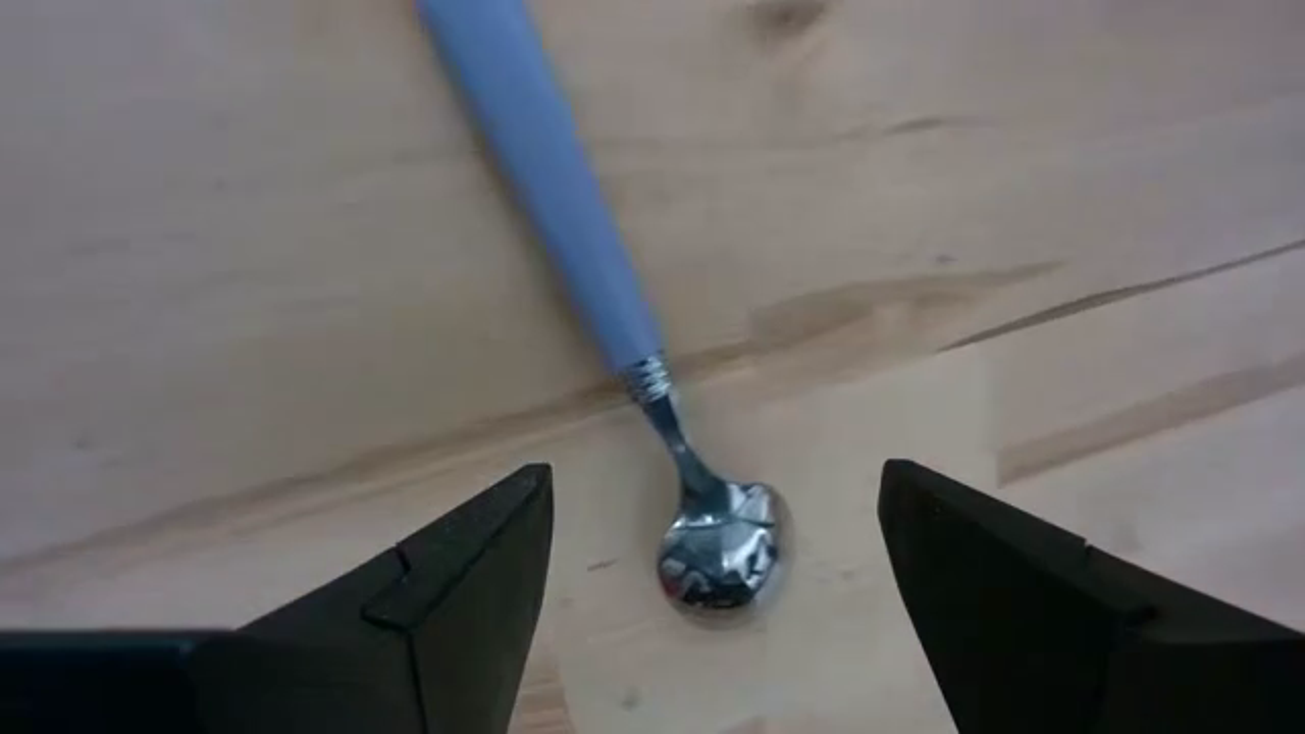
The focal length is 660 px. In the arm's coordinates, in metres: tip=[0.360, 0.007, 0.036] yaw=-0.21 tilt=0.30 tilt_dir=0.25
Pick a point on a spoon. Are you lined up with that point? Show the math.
Spoon: at (612, 325)
Where the gripper would land: (654, 419)
Gap right in the image ≈ -0.010 m
Gap up in the image ≈ 0.023 m
Image right, in the arm's axes = (cos(yaw), sin(yaw)) = (cos(-0.21), sin(-0.21)) = (0.978, -0.208)
Image up, in the arm's axes = (-sin(yaw), cos(yaw)) = (0.208, 0.978)
Move = gap right * image right + gap up * image up = -0.010 * (0.978, -0.208) + 0.023 * (0.208, 0.978) = (-0.005, 0.025) m
Target = tip + move = (0.360, 0.007) + (-0.005, 0.025) = (0.355, 0.032) m
Distance to move = sqrt((-0.005)^2 + 0.025^2) = 0.025 m
Lined up (within 0.02 m)? 0.025 >= 0.02, so no
